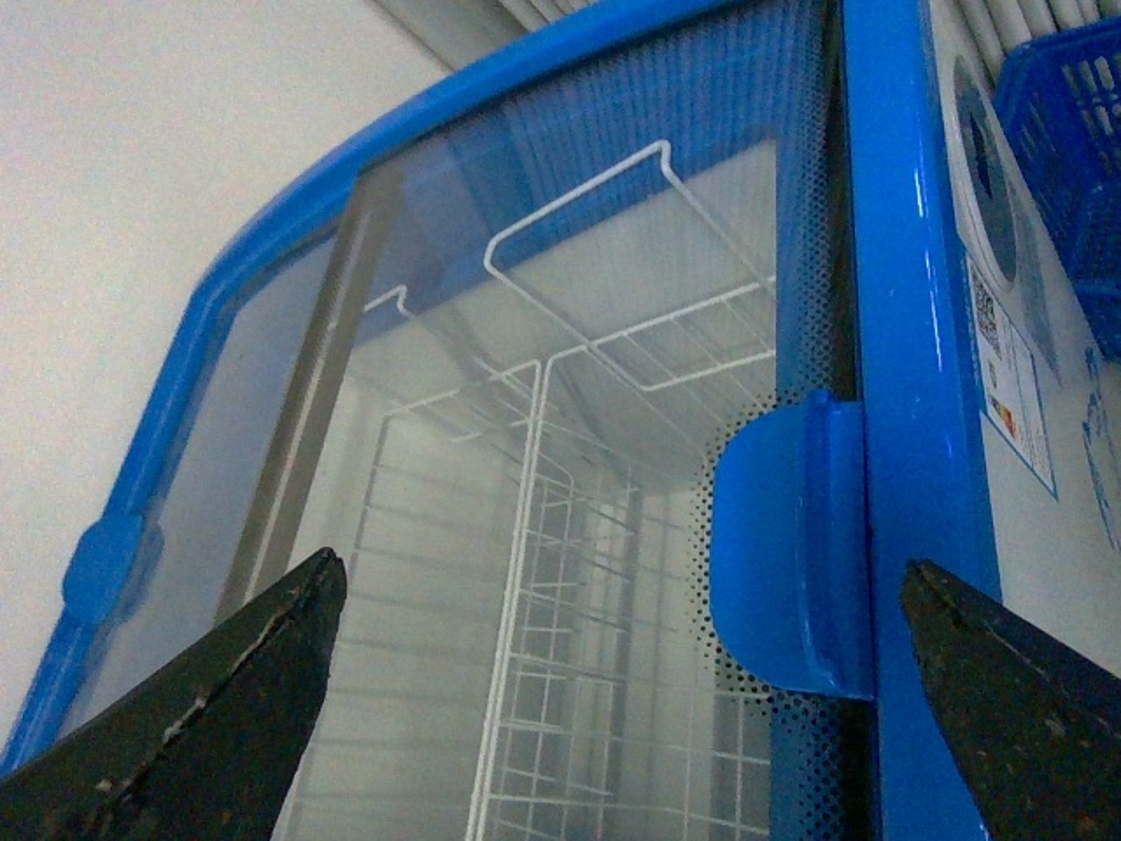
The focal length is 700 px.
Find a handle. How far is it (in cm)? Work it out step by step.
Pixel: (789, 545)
Endpoints: (785, 406), (793, 690)
Apparent span = √((793 − 785)² + (690 − 406)²) = 284 px
True span ≈ 7.7 cm
Distance = focal length × true span / apparent span = 700 × 7.7 / 284 = 19.0 cm
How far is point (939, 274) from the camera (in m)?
0.198
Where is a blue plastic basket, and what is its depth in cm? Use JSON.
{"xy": [1069, 106], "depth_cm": 80.4}
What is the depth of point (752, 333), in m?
0.444
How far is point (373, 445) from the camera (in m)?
0.634
